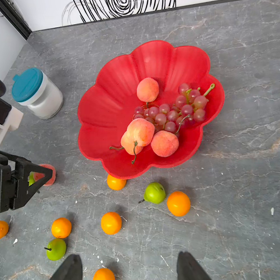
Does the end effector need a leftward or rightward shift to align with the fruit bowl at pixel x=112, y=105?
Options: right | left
left
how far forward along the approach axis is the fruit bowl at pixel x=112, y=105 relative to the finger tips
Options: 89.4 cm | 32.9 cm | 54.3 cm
32.9 cm
